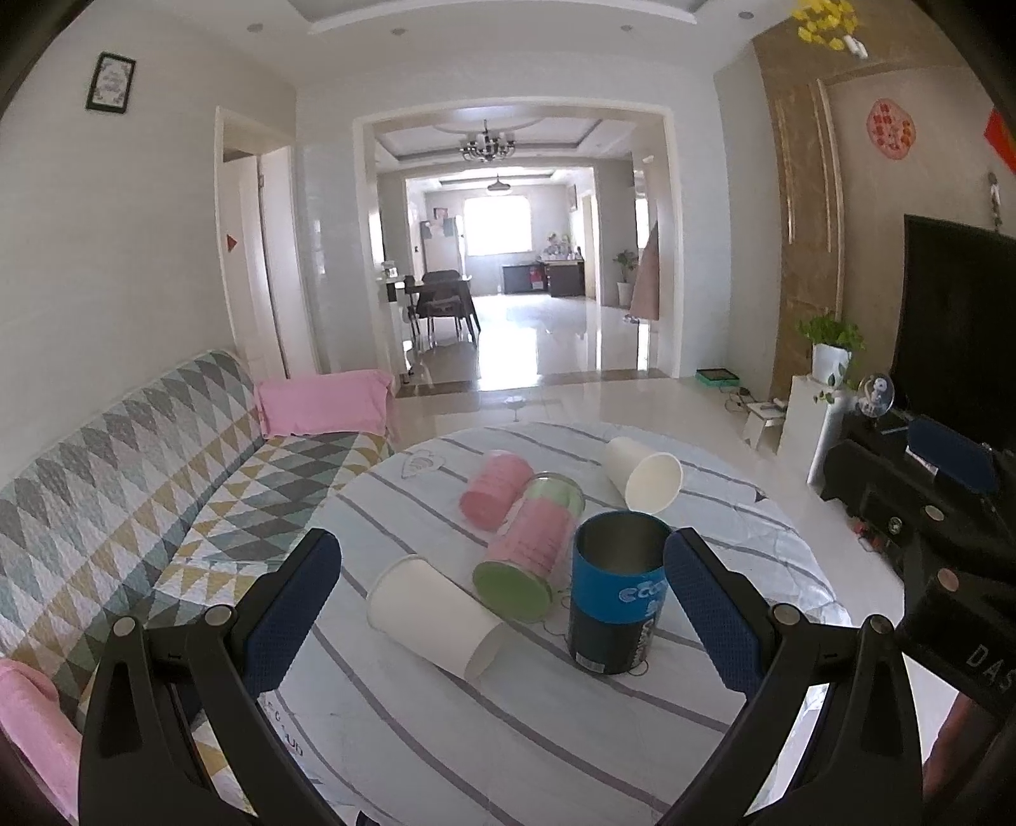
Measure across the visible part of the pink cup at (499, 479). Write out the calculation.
True size ≈ 8.5 cm
Edges: (471, 523), (516, 455)
Apparent size = √((516 - 471)² + (523 - 455)²) = 82 px
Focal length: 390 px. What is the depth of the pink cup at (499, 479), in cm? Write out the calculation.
Depth = focal length × true size / apparent size = 390 × 8.5 / 82 = 40.4 cm
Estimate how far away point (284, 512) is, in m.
0.962
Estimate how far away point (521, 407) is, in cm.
261.6
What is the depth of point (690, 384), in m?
2.613
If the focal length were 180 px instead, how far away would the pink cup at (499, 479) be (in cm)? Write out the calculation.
Depth = focal length × true size / apparent size = 180 × 8.5 / 82 = 18.7 cm
